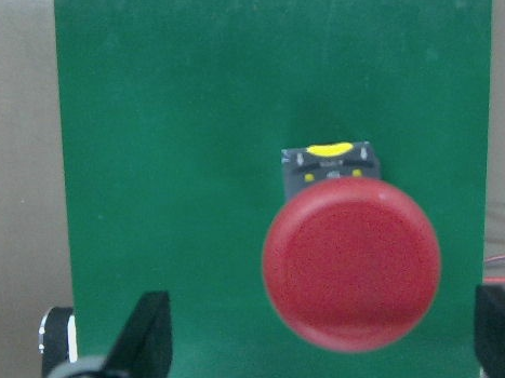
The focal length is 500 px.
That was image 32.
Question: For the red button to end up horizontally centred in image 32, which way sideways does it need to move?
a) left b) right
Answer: a

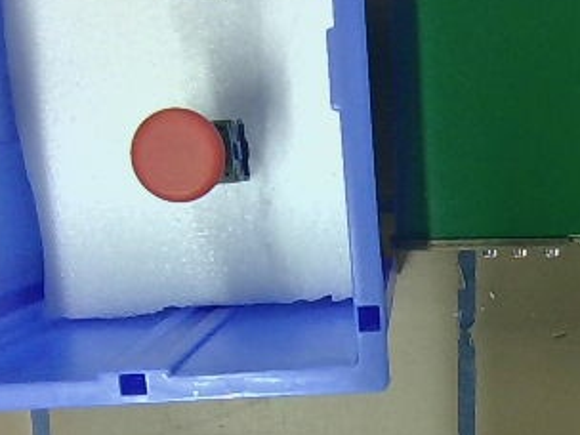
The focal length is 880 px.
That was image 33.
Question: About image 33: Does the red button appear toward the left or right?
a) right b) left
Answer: b

